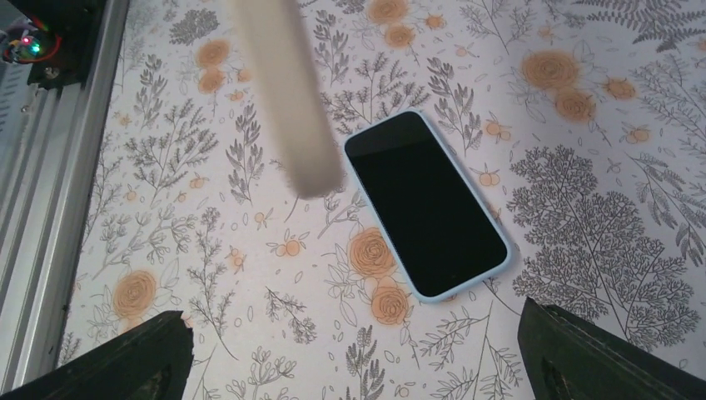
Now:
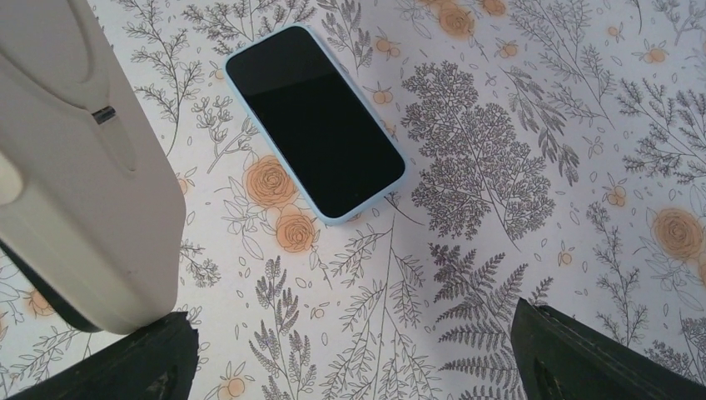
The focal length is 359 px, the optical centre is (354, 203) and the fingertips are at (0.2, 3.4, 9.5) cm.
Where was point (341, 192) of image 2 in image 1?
[438, 271]
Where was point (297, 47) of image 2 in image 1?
[409, 131]
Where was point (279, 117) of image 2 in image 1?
[386, 193]
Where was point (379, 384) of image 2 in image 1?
out of view
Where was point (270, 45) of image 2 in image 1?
[386, 128]
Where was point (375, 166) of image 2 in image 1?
[476, 249]
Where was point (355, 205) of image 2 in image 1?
[451, 286]
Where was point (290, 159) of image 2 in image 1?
[391, 234]
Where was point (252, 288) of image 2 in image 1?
[343, 353]
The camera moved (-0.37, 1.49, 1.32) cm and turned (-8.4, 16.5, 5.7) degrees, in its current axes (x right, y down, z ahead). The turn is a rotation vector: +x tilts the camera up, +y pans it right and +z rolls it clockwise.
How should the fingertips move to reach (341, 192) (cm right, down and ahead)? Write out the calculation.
Match in image 1: (438, 271)
Lens distortion: small
Without the rotation = (438, 271) rotated by (8.4, -16.5, -5.7) degrees = (336, 213)
Disparity in y = 213 - 192 = 21 px
Pixels from centre = 213 - 203 = 10 px
Depth = (focal length * move down - pixels from centre * move ahead) / disparity = (359 * 1.49 - 10 * 1.32) / 21 = (534.91 - 13.2) / 21 = 521.71 / 21 = 24.8 cm
Right of the camera = (x - centre x) * depth / focal length = (341 - 354) * 24.8 / 359 = -0.9 cm
Down from the camera = (y - centre y) * depth / focal length = (192 - 203) * 24.8 / 359 = -0.8 cm
Offset = (right, down, depth) - fingertips = (-0.9, -0.8, 24.8) - (0.2, 3.4, 9.5) = (-1.1, -4.2, 15.3) cm
Between the fingers? no
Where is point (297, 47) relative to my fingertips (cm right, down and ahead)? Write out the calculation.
Match in image 1: (409, 131)
Lens distortion: small
Without the rotation = (409, 131) rotated by (8.4, -16.5, -5.7) degrees = (294, 74)
Disparity in y = 74 - 47 = 27 px
Pixels from centre = 74 - 203 = -129 px
Depth = (focal length * move down - pixels from centre * move ahead) / disparity = (359 * 1.49 - (-129) * 1.32) / 27 = (534.91 - (-170.28)) / 27 = 705.19 / 27 = 26.1 cm
Right of the camera = (x - centre x) * depth / focal length = (297 - 354) * 26.1 / 359 = -4.1 cm
Down from the camera = (y - centre y) * depth / focal length = (47 - 203) * 26.1 / 359 = -11.3 cm
Offset = (right, down, depth) - fingertips = (-4.1, -11.3, 26.1) - (0.2, 3.4, 9.5) = (-4.3, -14.7, 16.6) cm
Between the fingers? no
